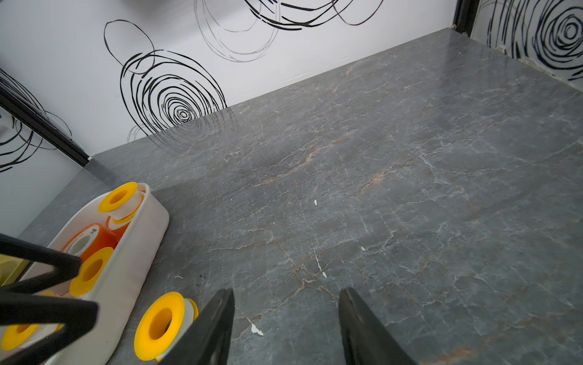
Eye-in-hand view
(1) Vertically, in the tool's frame, how far is it from the tool tip's line to the yellow roll at (165, 323) in cm? Use a full sentence.
Solution: On the wrist cam picture, the yellow roll at (165, 323) is away from where the fingers aim, vertically, by 14.5 centimeters down.
(2) how much to nudge the hand left or right for the yellow roll at (165, 323)
I need it in cm. Use a full sentence.
Solution: To line the gripper up with the yellow roll at (165, 323), it needs to move 13.5 centimeters left.
(3) How far is the yellow roll at (165, 323) beyond where the jaws currently end, along the gripper axis in cm? Use a full sentence.
Solution: The forward offset of the yellow roll at (165, 323) from the gripper's fingertips along the approach axis is 7.4 centimeters.
(4) Along the approach axis only, how far from the fingertips to the orange roll at (96, 237) in cm? Use a full sentence.
Solution: Only counting the approach direction, the orange roll at (96, 237) is forward of the fingertip plane by 16.8 centimeters.
(5) How much left-right adjustment before the fingers are lined up with the orange roll at (96, 237) in cm? Use a full sentence.
Solution: The lateral move that lines the hand up with the orange roll at (96, 237) is 28.0 centimeters left.
